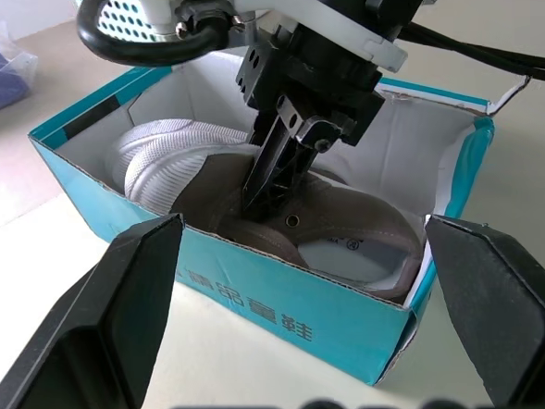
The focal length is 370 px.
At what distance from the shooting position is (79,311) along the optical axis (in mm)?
60

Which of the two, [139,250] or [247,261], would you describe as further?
[247,261]

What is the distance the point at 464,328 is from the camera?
3.16 inches

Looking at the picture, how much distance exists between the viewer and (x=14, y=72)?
1.043 ft

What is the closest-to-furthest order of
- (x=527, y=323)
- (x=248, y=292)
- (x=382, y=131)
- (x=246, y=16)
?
(x=527, y=323) → (x=246, y=16) → (x=248, y=292) → (x=382, y=131)

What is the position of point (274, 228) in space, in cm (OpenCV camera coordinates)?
(0.1, 1.2, 17.9)

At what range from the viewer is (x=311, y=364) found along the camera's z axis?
17.0cm

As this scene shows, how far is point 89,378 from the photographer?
60 mm

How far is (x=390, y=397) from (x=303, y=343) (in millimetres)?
44

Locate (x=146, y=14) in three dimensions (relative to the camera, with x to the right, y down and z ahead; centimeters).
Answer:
(-3.6, -5.4, 10.3)

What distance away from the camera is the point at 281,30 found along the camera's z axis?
120 millimetres

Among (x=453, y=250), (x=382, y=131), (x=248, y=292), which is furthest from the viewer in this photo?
(x=382, y=131)

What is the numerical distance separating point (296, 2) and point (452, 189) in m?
0.102

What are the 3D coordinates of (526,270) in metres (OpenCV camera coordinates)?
(0.047, 0.012, 0.066)

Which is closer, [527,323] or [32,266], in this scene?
[527,323]

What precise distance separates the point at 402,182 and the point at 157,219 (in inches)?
6.09

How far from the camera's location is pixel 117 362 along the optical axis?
6.2 cm

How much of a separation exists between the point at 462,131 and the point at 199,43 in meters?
0.131

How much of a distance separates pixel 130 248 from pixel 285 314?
0.307 ft

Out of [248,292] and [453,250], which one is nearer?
[453,250]

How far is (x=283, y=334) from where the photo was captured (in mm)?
171

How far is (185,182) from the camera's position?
166mm

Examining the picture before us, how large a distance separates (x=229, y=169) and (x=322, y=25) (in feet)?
0.268
